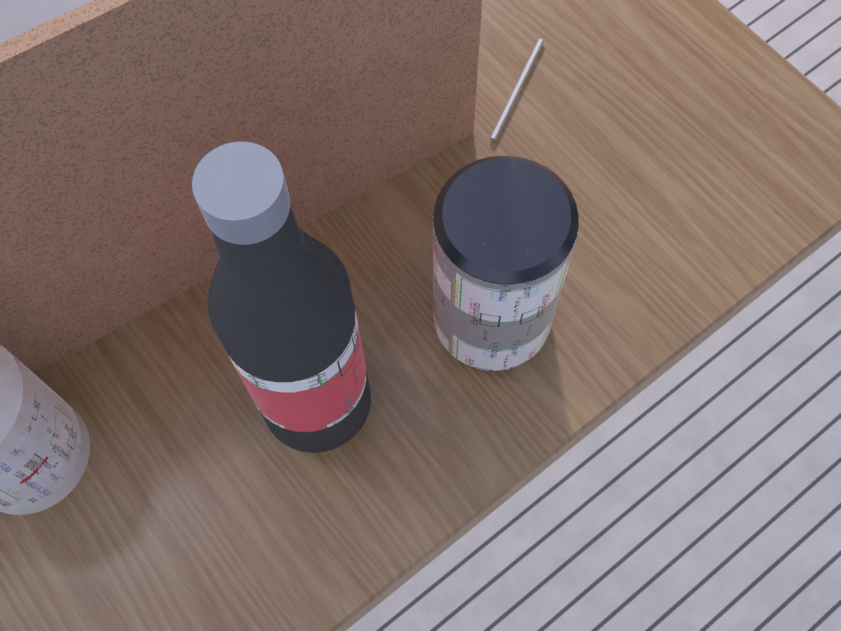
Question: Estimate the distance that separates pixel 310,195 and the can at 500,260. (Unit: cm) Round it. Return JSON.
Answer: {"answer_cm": 16}

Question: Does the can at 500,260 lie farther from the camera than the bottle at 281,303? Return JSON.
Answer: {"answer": true}

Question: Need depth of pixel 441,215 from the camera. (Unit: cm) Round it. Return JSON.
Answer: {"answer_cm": 44}

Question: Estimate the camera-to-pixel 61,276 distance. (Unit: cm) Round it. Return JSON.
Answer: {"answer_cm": 48}

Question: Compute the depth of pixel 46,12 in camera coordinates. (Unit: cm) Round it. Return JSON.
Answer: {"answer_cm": 63}

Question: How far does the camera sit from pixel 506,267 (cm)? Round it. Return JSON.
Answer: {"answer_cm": 43}

